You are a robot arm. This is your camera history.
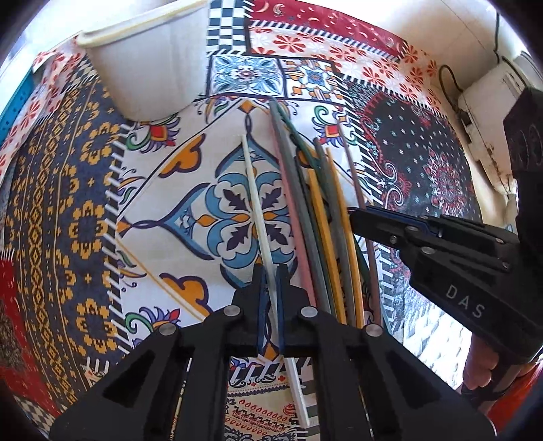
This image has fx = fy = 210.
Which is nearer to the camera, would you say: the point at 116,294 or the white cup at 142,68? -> the white cup at 142,68
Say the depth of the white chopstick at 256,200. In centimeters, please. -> 13.5 centimeters
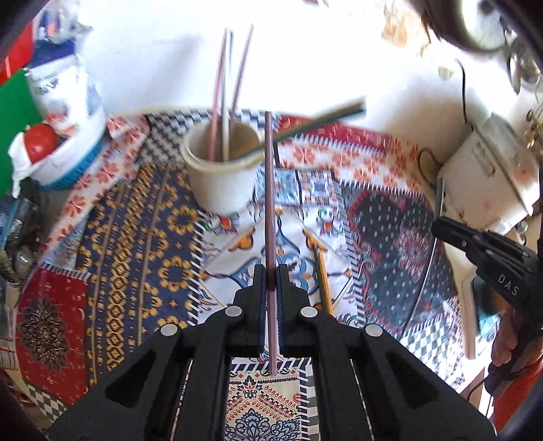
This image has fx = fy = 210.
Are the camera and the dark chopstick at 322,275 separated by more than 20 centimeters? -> yes
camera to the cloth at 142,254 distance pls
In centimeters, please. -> 21.9 centimeters
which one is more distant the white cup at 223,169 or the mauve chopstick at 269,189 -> the white cup
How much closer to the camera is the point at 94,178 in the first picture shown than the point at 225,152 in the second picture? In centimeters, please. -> 12.1 centimeters
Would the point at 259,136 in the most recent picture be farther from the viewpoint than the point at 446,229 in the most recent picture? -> yes
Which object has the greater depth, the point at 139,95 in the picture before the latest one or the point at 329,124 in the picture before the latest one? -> the point at 329,124 in the picture before the latest one
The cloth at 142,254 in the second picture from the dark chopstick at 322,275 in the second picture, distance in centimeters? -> 22.4 centimeters
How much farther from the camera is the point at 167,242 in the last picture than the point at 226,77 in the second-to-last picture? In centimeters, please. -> 8.0 centimeters
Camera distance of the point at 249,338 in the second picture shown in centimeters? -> 6.9 centimeters
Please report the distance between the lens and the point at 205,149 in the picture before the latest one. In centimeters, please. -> 13.6 centimeters
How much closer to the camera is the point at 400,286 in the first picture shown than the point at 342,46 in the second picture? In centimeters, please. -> 8.0 centimeters
